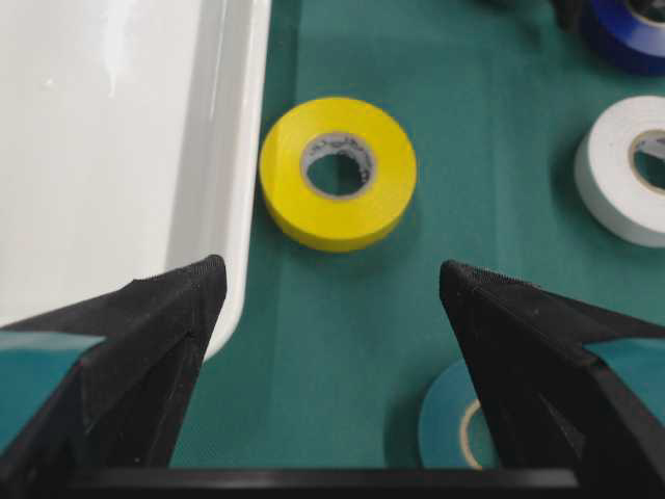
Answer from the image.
Input: closest to cam between the white tray at (223, 156) and point (482, 79)? Reply in plain English.
Output: The white tray at (223, 156) is nearer.
Input: closest to cam between the yellow roll at (338, 172) and point (595, 467)? Reply in plain English.
Output: Point (595, 467) is nearer.
Input: closest to cam between point (320, 417) and point (564, 140)? Reply in plain English.
Output: Point (320, 417) is nearer.
Input: closest to cam between point (283, 359) and point (599, 80)? Reply in plain English.
Output: Point (283, 359) is nearer.
Input: what depth is point (260, 204) at
(Unit: cm) Reply in plain English.
Output: Roughly 32.1 cm from the viewpoint.
Input: In the actual world, the yellow roll at (338, 172) is how far from the white tray at (223, 156), in cm? Reply in plain English.
Output: I get 6.4 cm.
